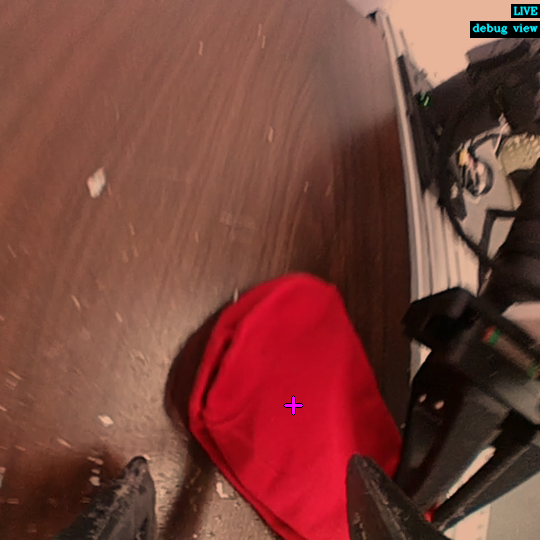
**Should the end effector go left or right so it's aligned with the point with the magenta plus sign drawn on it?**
Right

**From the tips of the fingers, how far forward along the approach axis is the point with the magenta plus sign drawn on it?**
Approx. 1.6 inches

